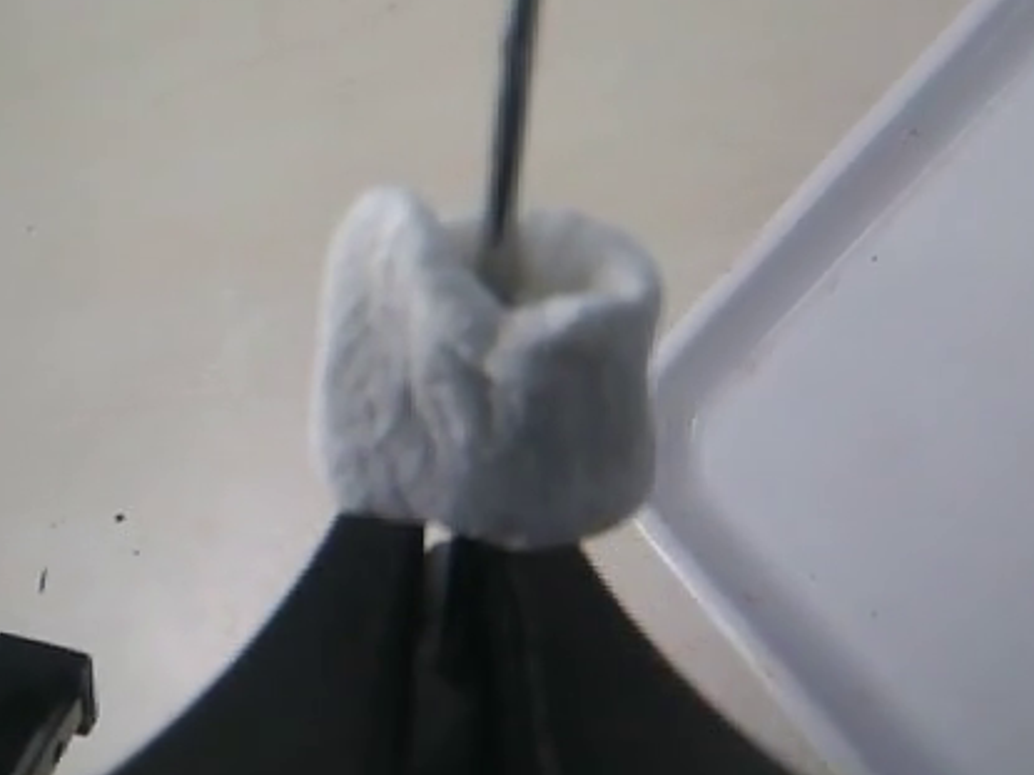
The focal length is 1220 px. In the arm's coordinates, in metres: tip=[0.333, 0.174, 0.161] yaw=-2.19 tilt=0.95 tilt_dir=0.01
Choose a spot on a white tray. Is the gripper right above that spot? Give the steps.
White tray: pixel (960, 409)
Spot straight below the gripper: (994, 637)
Error right in the picture ≈ 0.000 m
Error up in the picture ≈ 0.047 m
Picture right, in the arm's axes = (cos(yaw), sin(yaw)) = (cos(-2.19), sin(-2.19)) = (-0.580, -0.814)
Picture up, in the arm's axes = (-sin(yaw), cos(yaw)) = (0.814, -0.580)
Move = error right × picture right + error up × picture up = 0.000 × (-0.580, -0.814) + 0.047 × (0.814, -0.580) = (0.038, -0.027) m
New position = tip + move = (0.333, 0.174) + (0.038, -0.027) = (0.371, 0.147) m
Length of the move = √(0.038² + (-0.027)²) = 0.047 m
Lined up (within 0.02 m)? 0.047 ≥ 0.02, so no
